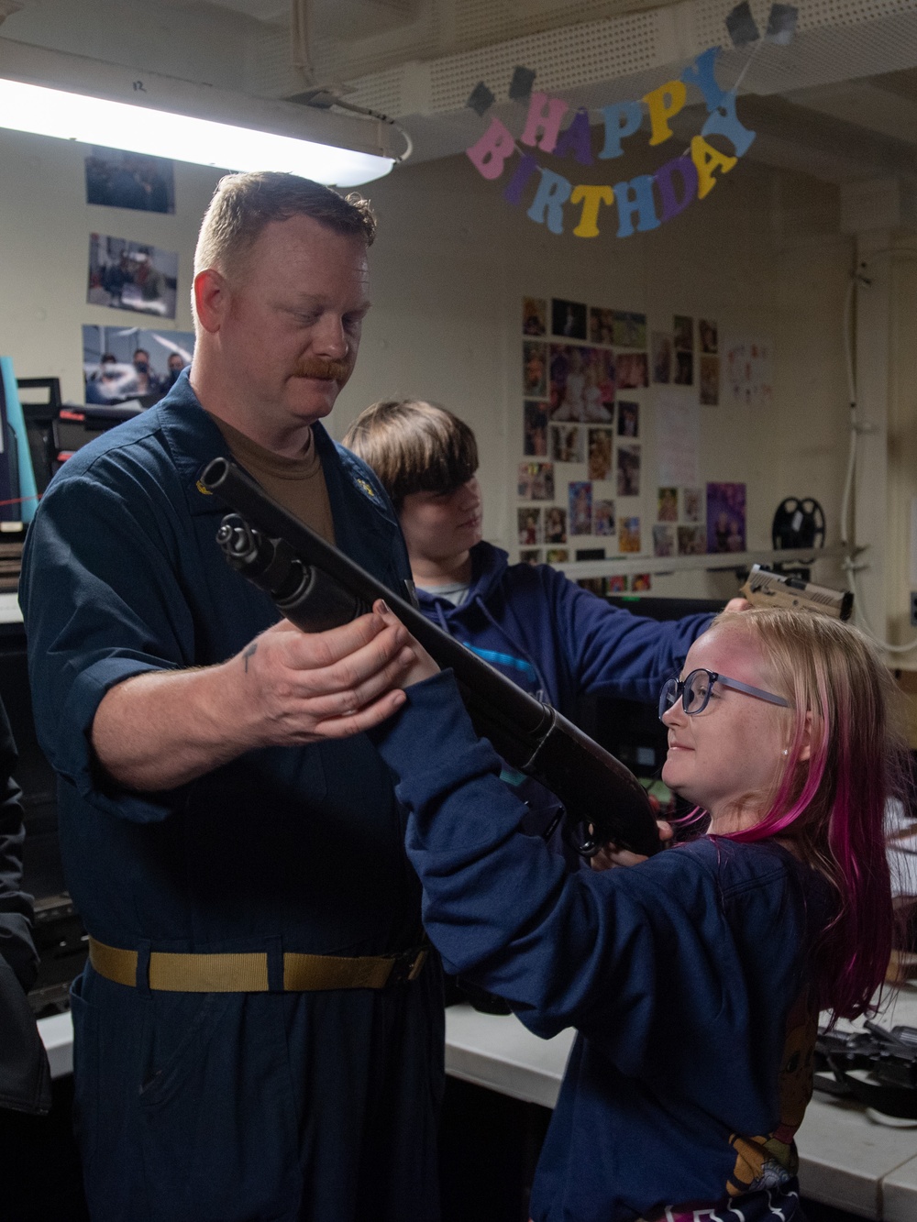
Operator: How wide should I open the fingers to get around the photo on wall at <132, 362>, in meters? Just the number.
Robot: 0.21
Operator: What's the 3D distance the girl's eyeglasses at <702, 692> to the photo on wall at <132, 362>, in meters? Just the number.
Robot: 1.87
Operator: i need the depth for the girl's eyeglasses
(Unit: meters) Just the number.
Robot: 2.11
